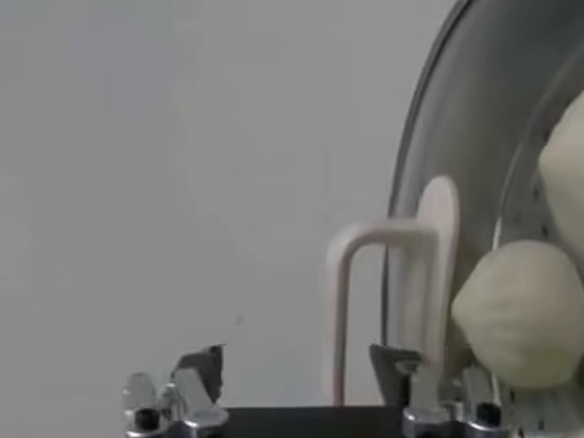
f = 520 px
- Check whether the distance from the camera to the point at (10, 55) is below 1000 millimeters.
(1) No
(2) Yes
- 2
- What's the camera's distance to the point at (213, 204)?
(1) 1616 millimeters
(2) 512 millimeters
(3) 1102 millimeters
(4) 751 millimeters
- 2
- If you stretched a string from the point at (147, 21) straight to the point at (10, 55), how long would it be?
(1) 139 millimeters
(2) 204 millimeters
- 1
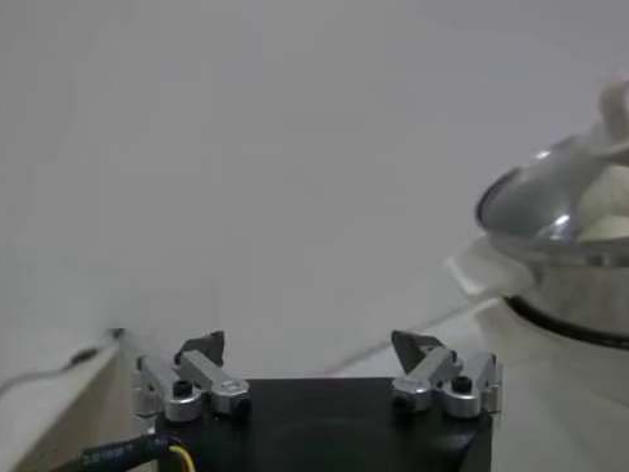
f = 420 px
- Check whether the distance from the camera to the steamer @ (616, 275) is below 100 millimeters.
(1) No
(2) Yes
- 1
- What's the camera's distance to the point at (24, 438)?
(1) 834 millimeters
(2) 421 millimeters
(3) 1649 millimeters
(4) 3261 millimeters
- 2
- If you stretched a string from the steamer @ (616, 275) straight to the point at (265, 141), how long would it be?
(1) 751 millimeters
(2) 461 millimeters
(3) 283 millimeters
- 2
